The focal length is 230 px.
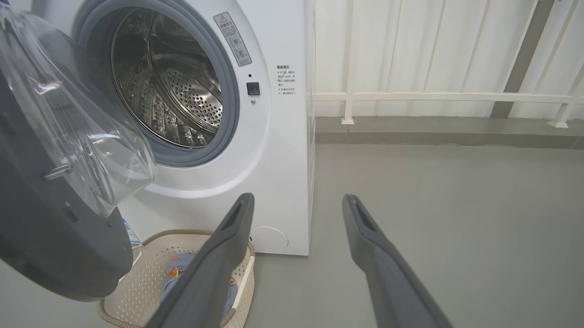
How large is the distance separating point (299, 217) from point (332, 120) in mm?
783

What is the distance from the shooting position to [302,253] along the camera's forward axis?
56.2cm

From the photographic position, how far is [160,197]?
1.717 feet

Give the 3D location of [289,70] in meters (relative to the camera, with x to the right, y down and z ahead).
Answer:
(0.000, -0.141, 0.342)

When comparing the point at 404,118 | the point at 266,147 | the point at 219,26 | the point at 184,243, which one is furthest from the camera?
the point at 404,118

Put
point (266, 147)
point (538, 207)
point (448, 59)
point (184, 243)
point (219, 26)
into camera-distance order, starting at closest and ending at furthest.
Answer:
point (219, 26)
point (266, 147)
point (184, 243)
point (538, 207)
point (448, 59)

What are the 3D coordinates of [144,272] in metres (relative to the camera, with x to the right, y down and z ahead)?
(-0.323, 0.243, 0.497)

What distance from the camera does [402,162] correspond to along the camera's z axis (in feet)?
2.98

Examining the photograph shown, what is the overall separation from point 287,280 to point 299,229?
0.438 feet

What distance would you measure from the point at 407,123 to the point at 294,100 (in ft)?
3.09

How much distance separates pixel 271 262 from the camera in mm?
584

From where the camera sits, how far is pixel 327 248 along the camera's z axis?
60.4 cm

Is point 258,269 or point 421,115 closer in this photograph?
point 258,269

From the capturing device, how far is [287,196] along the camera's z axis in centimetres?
47.0

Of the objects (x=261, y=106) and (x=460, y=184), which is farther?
(x=460, y=184)

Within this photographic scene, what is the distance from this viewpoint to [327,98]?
3.602ft

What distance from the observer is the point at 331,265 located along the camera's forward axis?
1.839 ft

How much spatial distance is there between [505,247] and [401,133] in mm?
600

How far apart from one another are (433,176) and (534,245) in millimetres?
331

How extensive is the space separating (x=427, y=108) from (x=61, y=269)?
138.9 cm

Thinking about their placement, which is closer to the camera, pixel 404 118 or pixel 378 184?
pixel 378 184

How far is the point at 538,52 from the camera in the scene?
3.068 feet

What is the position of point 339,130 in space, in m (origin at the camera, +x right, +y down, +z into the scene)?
(0.235, -0.158, 1.082)
